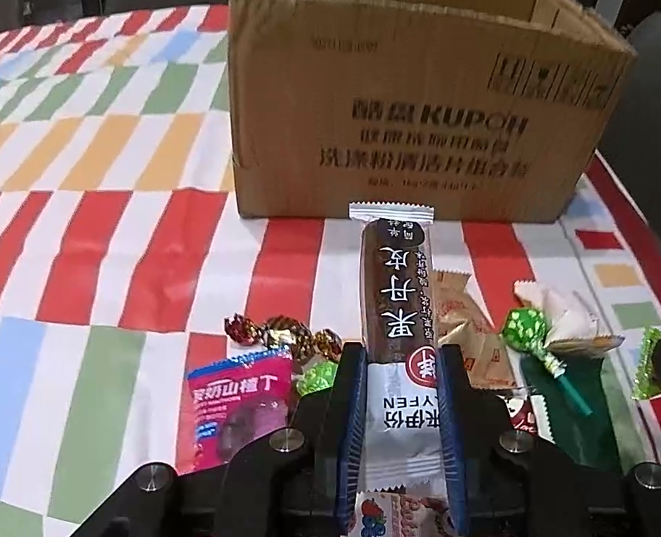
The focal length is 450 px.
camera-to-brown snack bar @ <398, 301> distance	136 millimetres
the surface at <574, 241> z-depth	297 millimetres
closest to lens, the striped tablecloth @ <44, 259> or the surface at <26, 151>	the striped tablecloth @ <44, 259>
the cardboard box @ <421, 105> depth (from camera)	224 millimetres
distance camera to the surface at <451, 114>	228 millimetres
